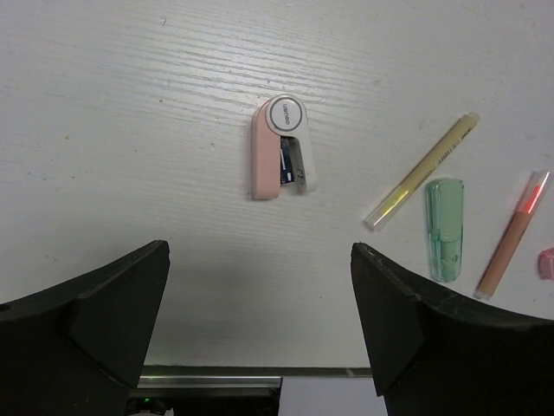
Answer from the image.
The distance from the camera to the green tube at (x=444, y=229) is 265 mm.
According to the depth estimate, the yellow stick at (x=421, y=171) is 257 mm from the camera.
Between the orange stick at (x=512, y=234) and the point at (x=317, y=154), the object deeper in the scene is the orange stick at (x=512, y=234).
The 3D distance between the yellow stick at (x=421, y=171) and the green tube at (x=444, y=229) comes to 50 mm.
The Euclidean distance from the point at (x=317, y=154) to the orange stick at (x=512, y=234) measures 185 mm.
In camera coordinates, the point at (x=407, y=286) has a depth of 93 mm.
